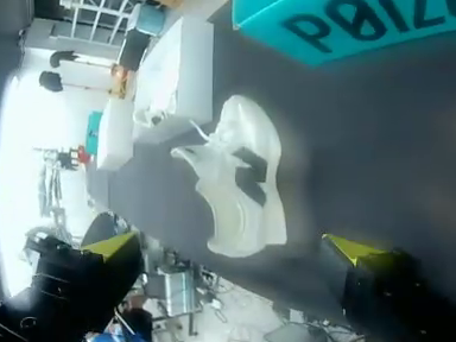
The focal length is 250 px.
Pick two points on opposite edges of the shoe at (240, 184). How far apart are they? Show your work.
Physical span ≈ 22.4 cm
Opposite edges: (217, 125), (265, 246)
Span in pixels = √((265 − 217)² + (246 − 125)²) = 130 px
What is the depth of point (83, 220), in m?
3.479
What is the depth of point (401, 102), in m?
0.262
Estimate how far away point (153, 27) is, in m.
3.313
